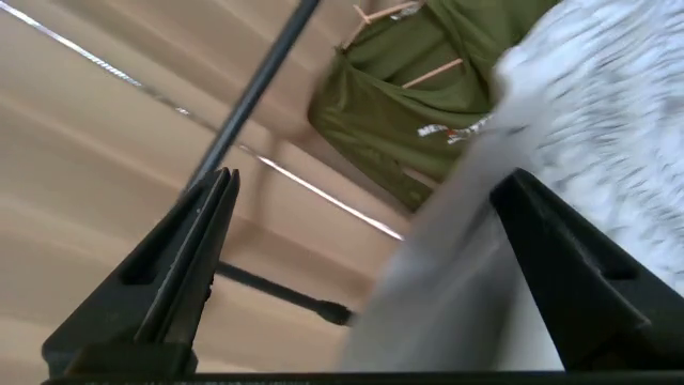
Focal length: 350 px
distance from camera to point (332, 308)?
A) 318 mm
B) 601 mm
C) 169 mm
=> B
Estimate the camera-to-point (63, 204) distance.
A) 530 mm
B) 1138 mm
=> A
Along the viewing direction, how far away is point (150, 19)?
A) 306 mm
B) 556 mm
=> B
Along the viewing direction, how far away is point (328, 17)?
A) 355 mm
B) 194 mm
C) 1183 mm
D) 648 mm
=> D
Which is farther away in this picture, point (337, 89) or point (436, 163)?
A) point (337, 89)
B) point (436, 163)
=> B
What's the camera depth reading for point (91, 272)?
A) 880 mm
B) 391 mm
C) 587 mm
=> C
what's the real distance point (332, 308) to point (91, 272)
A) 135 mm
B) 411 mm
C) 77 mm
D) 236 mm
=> B
